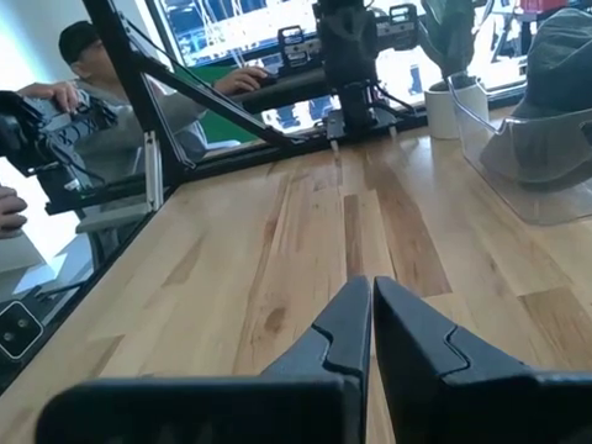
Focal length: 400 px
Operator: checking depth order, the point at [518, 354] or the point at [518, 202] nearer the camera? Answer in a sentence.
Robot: That's the point at [518, 354].
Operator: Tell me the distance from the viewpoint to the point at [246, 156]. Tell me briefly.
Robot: 756 mm from the camera.
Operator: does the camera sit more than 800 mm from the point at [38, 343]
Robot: No.
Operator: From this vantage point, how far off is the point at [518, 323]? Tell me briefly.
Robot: 271 mm or so.
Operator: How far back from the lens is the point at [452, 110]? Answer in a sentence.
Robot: It's about 590 mm away.
